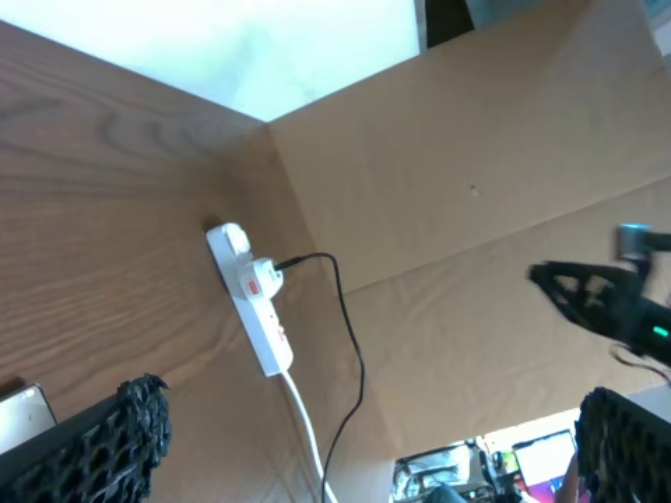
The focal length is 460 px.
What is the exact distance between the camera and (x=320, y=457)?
66.9 cm

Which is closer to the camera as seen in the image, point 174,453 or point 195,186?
point 174,453

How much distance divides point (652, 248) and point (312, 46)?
54.2 cm

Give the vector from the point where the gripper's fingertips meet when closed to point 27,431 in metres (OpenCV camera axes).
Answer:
(-0.193, 0.075, 0.193)

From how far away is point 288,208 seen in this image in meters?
0.937

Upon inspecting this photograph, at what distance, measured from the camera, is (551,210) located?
34.59 inches

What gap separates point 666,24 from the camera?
2118mm

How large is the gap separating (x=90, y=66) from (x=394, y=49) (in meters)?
0.530

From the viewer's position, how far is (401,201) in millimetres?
955

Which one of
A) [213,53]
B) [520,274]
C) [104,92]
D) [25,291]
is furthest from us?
[520,274]

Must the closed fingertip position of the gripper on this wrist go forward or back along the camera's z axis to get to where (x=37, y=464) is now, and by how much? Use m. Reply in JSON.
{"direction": "back", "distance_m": 0.027}

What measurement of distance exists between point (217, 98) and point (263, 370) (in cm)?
45.1

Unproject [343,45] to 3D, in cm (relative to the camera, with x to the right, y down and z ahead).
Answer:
(1.3, -33.3, 73.3)

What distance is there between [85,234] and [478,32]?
78.7 centimetres

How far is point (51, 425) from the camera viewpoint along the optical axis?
0.995 feet

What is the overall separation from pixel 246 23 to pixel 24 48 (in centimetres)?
23.8

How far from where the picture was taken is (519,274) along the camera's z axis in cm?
91.4

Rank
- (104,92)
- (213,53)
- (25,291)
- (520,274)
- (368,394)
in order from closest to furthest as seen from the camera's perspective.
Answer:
(25,291)
(104,92)
(213,53)
(520,274)
(368,394)

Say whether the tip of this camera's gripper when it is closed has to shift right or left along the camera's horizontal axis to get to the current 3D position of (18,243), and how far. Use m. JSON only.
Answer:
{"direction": "left", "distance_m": 0.233}

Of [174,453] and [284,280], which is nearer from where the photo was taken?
[174,453]

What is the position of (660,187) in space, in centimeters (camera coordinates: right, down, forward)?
(62.7, -12.3, 81.9)

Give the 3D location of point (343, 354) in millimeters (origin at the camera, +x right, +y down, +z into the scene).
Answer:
(17, 211, 935)

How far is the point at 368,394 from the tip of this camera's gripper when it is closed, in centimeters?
94.5

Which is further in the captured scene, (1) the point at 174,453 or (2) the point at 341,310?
(2) the point at 341,310

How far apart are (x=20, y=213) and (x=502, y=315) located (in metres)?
0.842

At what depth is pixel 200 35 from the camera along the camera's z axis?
0.550 m

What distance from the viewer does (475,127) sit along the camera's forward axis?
0.892m
